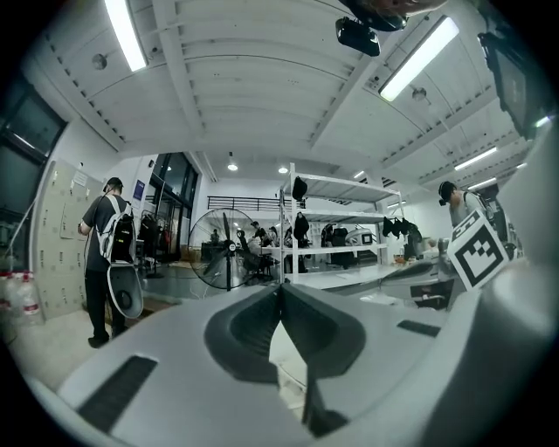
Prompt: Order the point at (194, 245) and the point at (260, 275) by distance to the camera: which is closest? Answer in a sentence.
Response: The nearer to the camera, of the point at (194, 245) and the point at (260, 275), is the point at (194, 245).

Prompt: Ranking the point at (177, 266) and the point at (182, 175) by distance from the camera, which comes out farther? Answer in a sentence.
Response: Between the point at (177, 266) and the point at (182, 175), the more distant from the lens is the point at (182, 175).

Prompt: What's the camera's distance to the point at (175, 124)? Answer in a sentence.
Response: Seen from the camera, the point at (175, 124) lies at a depth of 5.0 feet.

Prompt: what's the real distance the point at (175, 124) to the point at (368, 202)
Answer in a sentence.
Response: Taking depth into account, the point at (175, 124) and the point at (368, 202) are 12.2 feet apart.

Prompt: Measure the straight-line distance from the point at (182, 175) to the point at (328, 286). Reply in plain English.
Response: Straight-line distance, the point at (182, 175) to the point at (328, 286): 21.2 feet.

